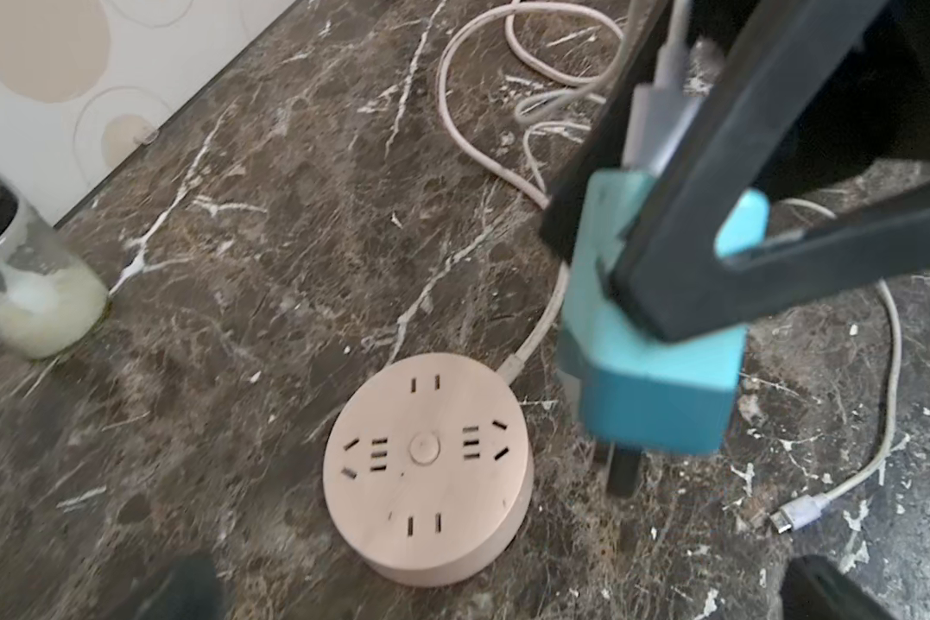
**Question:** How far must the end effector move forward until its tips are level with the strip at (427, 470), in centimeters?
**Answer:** 14.0

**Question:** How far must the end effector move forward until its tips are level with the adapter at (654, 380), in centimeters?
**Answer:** 1.5

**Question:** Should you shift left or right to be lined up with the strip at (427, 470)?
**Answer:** left

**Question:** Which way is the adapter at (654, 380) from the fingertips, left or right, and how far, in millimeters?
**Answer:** 26 to the right

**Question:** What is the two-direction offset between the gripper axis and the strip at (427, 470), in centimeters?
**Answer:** 3.3 to the left, 12.2 down

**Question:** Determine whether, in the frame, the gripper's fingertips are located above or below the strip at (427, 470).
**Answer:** below

